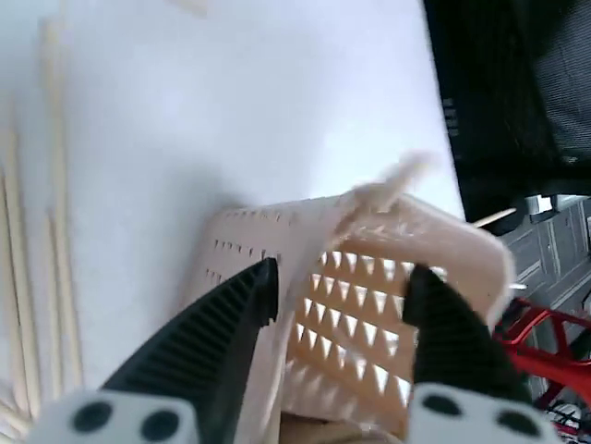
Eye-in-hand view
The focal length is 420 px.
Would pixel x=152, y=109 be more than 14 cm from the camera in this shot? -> yep
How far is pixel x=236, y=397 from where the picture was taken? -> 10.5 cm
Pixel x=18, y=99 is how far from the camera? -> 22.8 cm
